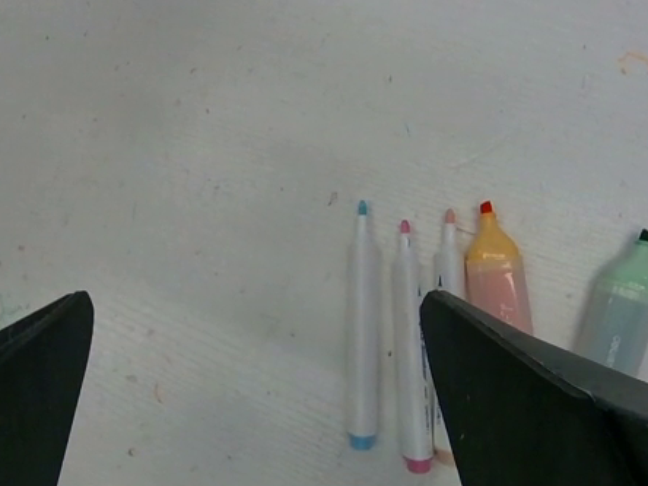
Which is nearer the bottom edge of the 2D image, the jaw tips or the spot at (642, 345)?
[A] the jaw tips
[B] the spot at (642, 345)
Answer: B
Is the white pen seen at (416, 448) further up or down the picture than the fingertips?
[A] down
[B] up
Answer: A
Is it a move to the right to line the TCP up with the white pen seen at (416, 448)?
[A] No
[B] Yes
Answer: B
